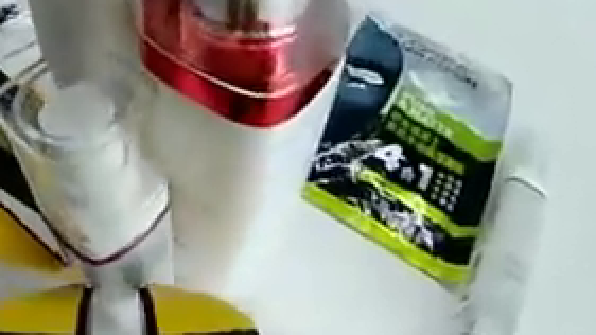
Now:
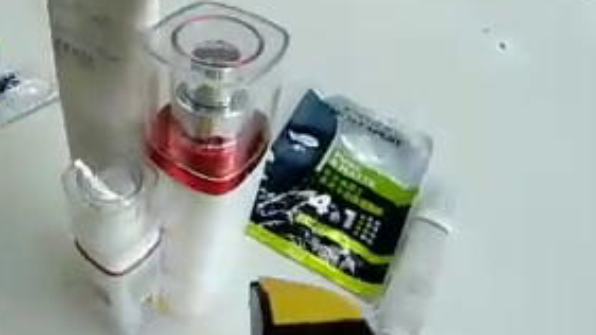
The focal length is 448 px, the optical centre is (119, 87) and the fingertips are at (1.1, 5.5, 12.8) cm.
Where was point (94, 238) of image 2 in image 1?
[62, 205]
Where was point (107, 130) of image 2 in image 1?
[79, 21]
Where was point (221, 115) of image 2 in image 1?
out of view
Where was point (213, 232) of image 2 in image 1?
[260, 186]
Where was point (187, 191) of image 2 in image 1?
[213, 120]
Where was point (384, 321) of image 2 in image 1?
[473, 314]
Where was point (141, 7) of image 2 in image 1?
out of view
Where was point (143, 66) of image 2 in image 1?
out of view
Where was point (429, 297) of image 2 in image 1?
[525, 283]
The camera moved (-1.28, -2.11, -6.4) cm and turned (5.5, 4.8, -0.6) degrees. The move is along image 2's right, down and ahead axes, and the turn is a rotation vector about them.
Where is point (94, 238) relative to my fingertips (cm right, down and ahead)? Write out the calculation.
Same point in image 1: (62, 205)
Lens distortion: small
Without the rotation = (62, 205) rotated by (-5.5, -4.8, 0.6) degrees = (19, 254)
Parallax in x = 19 − 94 = -75 px
Pixels from centre = 19 − 119 = -100 px
Depth = (focal length × move right − pixels from centre × move ahead) / parallax = (448 × (-1.28) − (-100) × (-6.4)) / (-75) = (-573.44 − 640) / (-75) = -1213.44 / (-75) = 16.2 cm
Right of the camera ≈ -0.9 cm
Down from the camera ≈ 5.7 cm
From the fingertips = (right, down, depth) − fingertips = (-0.9, 5.7, 16.2) − (1.1, 5.5, 12.8) = (-2.0, 0.2, 3.4) cm
Between the fingers? no
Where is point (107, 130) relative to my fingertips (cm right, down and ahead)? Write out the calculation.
Same point in image 1: (79, 21)
Lens distortion: small
Without the rotation = (79, 21) rotated by (-5.5, -4.8, 0.6) degrees = (42, 63)
Parallax in y = 63 − 130 = -67 px
Pixels from centre = 63 − 87 = -24 px
Depth = (focal length × move down − pixels from centre × move ahead) / parallax = (448 × (-2.11) − (-24) × (-6.4)) / (-67) = (-945.28 − 153.6) / (-67) = -1098.88 / (-67) = 16.4 cm
Right of the camera = (x − centre x) × depth / focal length = (107 − 119) × 16.4 / 448 = -0.4 cm
Down from the camera = (y − centre y) × depth / focal length = (130 − 87) × 16.4 / 448 = 1.6 cm
From the fingertips = (right, down, depth) − fingertips = (-0.4, 1.6, 16.4) − (1.1, 5.5, 12.8) = (-1.5, -3.9, 3.6) cm
Between the fingers? no
